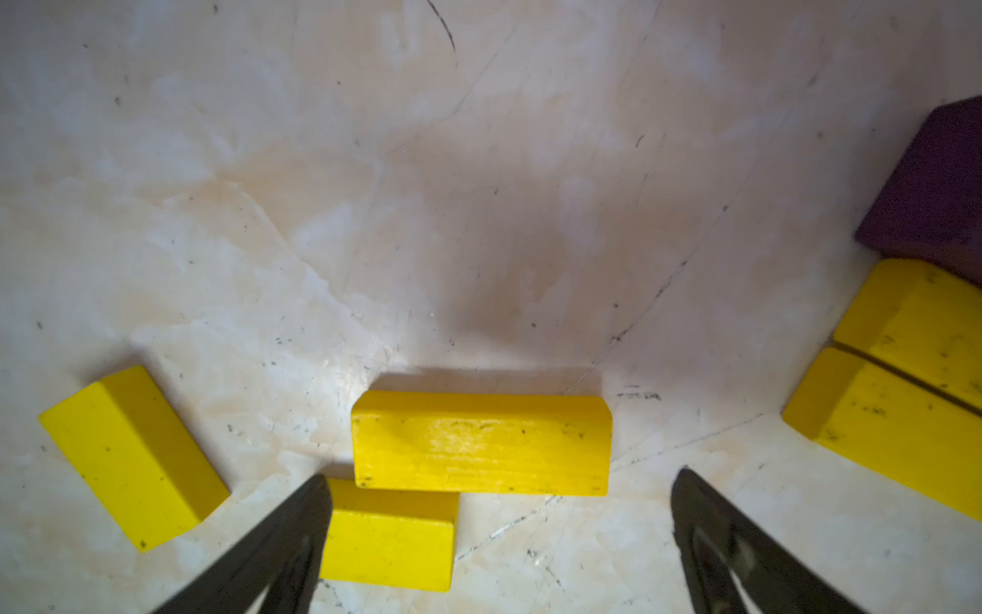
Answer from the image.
How far off is the flat rectangular blocks from whoever took this picture? Give it in centimeters. Round it. Number only.
12
